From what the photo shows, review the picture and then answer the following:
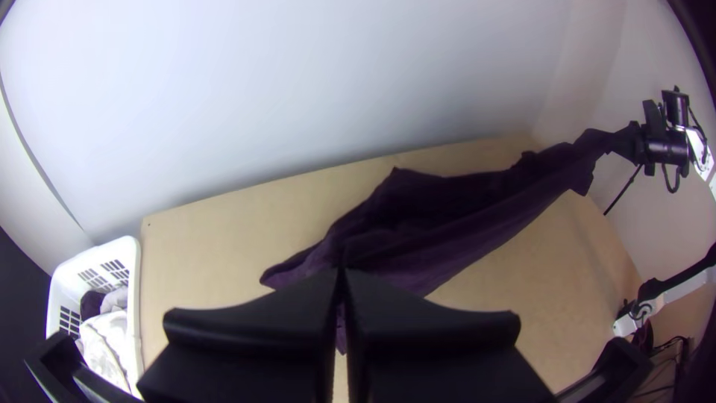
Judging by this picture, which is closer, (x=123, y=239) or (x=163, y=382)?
(x=163, y=382)

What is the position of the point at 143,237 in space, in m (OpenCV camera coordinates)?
(-0.418, 0.066, 0.429)

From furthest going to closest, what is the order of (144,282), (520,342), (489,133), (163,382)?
(489,133) → (144,282) → (520,342) → (163,382)

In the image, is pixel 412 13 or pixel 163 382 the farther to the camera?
pixel 412 13

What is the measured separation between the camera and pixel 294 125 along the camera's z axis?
0.566 m

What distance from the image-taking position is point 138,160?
0.471 meters

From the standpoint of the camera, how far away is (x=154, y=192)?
54.4cm

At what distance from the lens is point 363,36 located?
0.452 meters

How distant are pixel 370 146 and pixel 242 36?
43.5cm

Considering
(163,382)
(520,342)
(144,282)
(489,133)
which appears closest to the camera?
(163,382)

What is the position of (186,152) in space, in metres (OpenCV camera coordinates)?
(-0.355, -0.125, 0.514)

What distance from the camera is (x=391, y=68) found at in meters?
0.526

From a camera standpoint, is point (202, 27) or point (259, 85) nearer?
point (202, 27)

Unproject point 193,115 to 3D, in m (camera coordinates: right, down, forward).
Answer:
(-0.311, -0.194, 0.459)

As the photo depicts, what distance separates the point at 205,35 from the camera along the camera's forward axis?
1.154 feet

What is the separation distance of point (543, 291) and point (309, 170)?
24.68 inches

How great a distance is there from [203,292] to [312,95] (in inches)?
17.58

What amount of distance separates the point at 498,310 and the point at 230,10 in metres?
0.707

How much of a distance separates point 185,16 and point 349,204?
0.493 m

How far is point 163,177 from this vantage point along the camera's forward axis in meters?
0.532

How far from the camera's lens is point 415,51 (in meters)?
0.504

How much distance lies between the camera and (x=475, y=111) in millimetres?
710

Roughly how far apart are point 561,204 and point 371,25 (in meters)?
0.665
